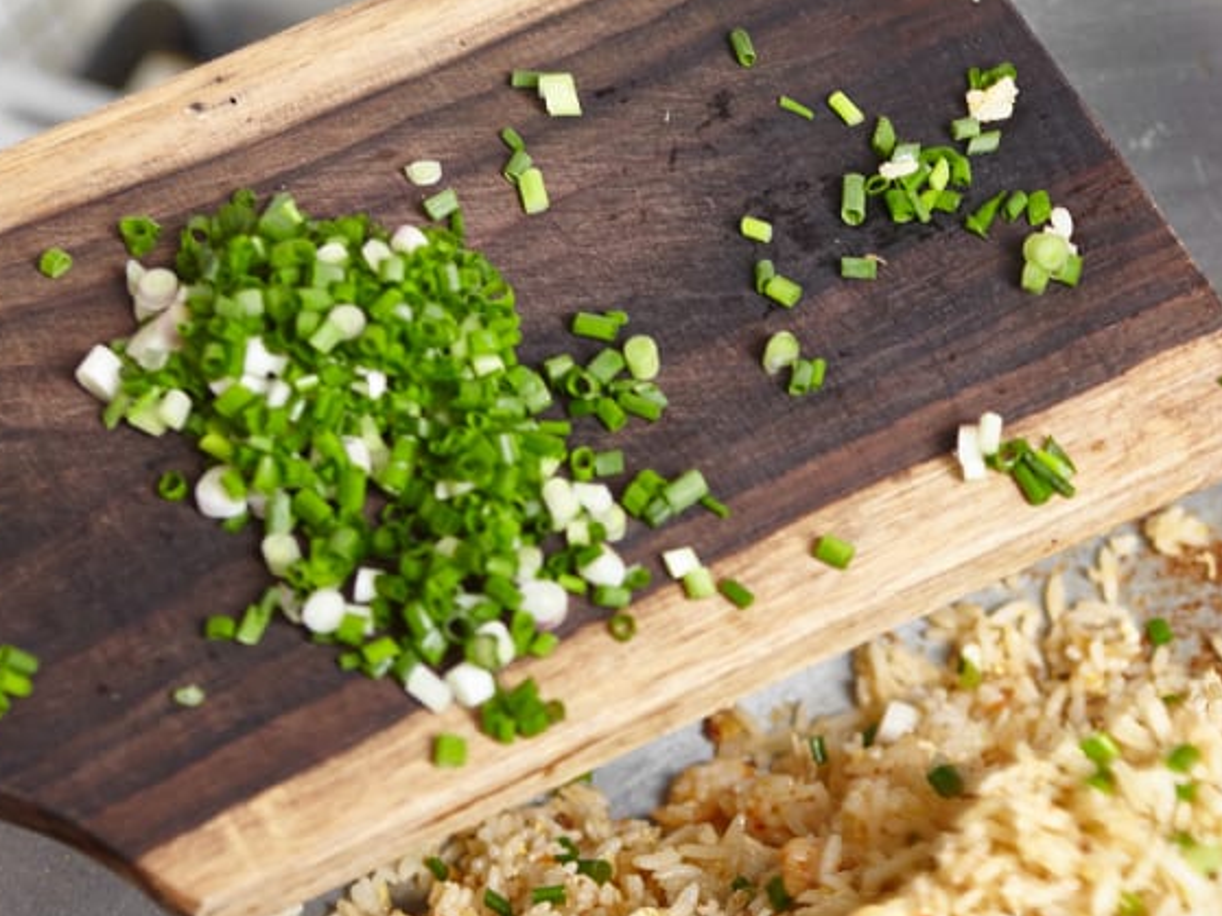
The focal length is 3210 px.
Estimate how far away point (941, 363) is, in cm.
64.1
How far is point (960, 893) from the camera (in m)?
0.619
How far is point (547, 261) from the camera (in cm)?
65.6
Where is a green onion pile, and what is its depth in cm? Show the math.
Location: (394, 442)
Endpoints: (125, 239), (624, 606)
Apparent size = sqrt((624 - 125)**2 + (606 - 239)**2) = 619 px
Actual size ~ 12.1 cm
Distance from the camera = focal length * actual size / apparent size = 3210 * 12.1 / 619 = 62.7 cm
